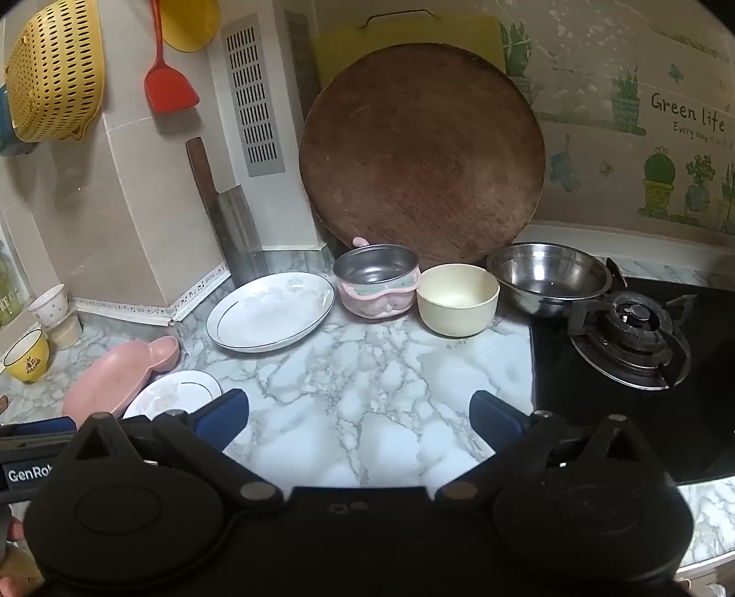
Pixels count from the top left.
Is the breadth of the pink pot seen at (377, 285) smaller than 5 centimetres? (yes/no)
no
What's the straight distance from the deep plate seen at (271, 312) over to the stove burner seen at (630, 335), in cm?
53.3
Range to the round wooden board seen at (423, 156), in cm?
46.5
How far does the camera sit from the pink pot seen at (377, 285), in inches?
17.5
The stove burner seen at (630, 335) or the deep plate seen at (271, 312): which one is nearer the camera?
stove burner
